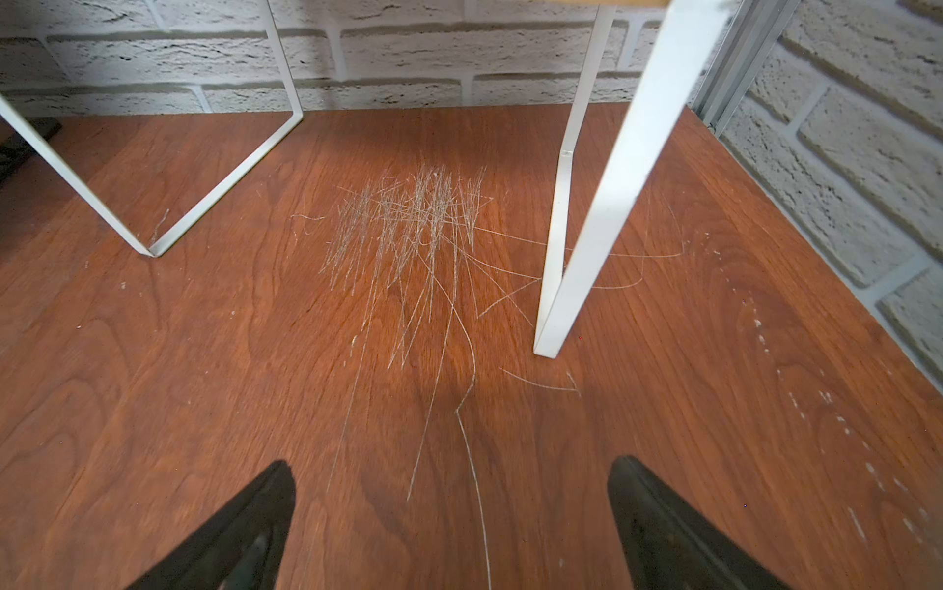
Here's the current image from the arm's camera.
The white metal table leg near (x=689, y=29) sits 7 cm from the camera.
